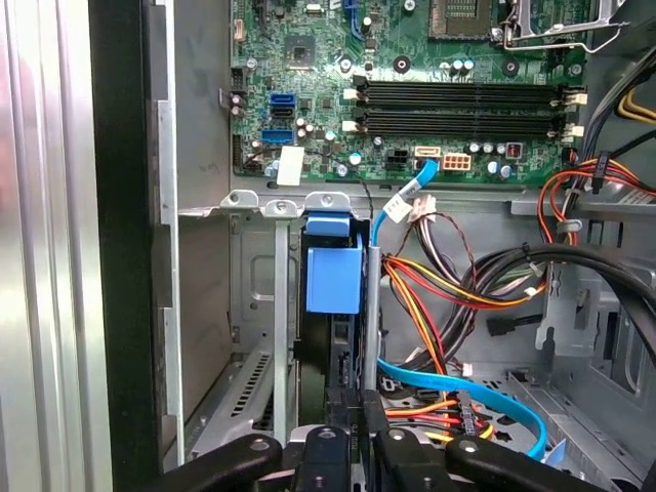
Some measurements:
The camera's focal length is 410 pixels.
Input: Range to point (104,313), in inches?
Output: Approximately 5.9 in.
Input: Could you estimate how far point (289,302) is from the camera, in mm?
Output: About 168 mm from the camera.
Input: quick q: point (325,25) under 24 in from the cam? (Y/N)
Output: Y
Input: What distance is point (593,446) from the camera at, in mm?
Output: I'd say 233 mm.
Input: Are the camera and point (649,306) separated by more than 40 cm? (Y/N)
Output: N
